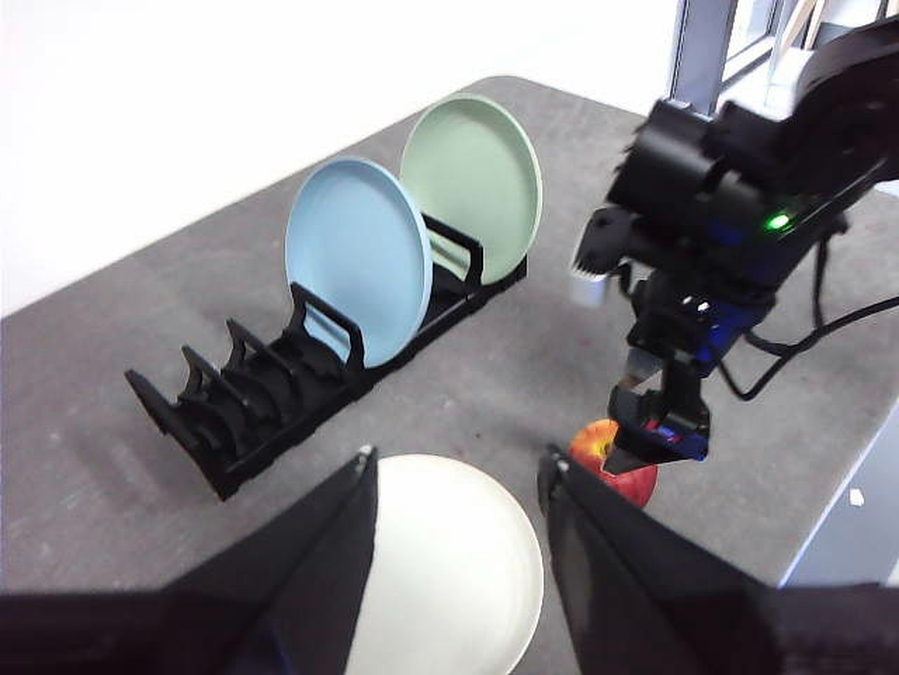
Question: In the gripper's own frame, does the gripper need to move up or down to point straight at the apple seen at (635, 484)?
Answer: down

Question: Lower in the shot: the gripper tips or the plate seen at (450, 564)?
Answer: the plate seen at (450, 564)

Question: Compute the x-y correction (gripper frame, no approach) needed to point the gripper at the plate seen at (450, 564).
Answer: left 7 mm / down 264 mm

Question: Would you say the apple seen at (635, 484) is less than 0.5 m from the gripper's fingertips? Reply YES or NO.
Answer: YES

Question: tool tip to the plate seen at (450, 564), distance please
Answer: 388 mm

